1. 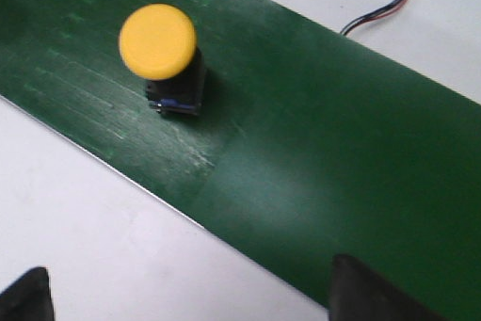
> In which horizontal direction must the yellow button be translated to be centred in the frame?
Right.
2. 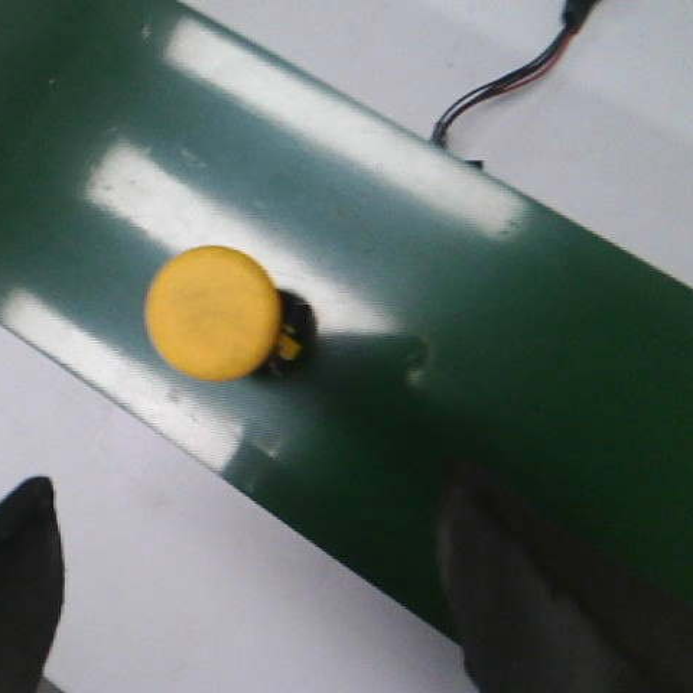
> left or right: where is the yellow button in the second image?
Left.
